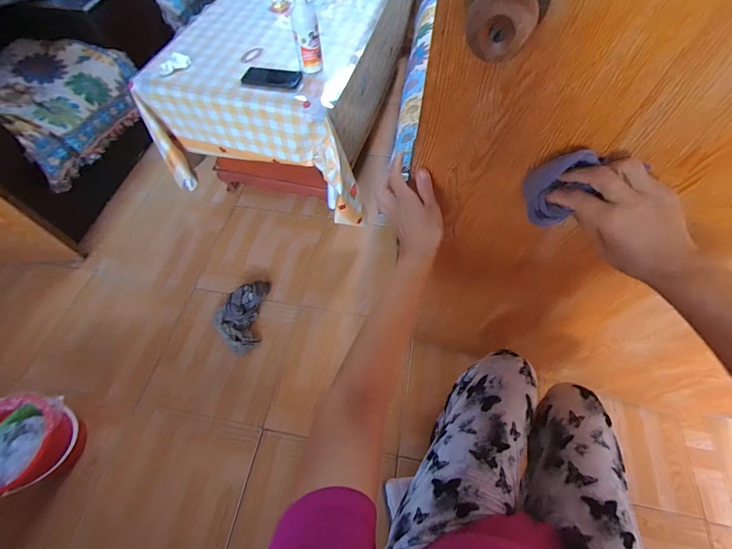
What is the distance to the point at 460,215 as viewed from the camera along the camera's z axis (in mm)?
550

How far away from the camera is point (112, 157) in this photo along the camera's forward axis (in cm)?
125.9

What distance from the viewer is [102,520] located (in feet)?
2.838

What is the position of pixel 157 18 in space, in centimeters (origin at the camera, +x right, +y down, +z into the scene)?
(-89.4, -110.0, 141.1)

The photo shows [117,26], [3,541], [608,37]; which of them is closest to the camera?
[608,37]

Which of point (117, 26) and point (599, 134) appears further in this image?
point (117, 26)

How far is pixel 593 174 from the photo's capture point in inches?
14.73

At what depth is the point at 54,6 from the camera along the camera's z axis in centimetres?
119.1

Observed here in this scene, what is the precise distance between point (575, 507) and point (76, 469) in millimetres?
1181

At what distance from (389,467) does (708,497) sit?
828mm

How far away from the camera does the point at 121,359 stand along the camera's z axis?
101.5 cm

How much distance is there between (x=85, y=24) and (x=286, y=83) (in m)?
0.952

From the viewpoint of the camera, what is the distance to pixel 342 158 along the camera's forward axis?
0.941 m

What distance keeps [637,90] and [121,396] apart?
1298 millimetres

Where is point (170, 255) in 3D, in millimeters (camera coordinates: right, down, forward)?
(-732, -70, 1233)

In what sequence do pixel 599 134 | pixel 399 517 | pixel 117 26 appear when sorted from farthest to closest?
pixel 117 26
pixel 399 517
pixel 599 134

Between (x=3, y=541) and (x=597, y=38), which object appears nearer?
(x=597, y=38)

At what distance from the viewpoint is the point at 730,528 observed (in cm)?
81.1

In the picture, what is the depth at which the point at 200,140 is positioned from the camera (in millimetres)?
1037

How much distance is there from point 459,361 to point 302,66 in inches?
38.89

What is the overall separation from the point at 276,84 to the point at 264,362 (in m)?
0.810

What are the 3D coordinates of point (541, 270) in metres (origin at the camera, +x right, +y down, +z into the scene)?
(0.318, -0.006, 0.594)

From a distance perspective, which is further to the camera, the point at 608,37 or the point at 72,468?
the point at 72,468
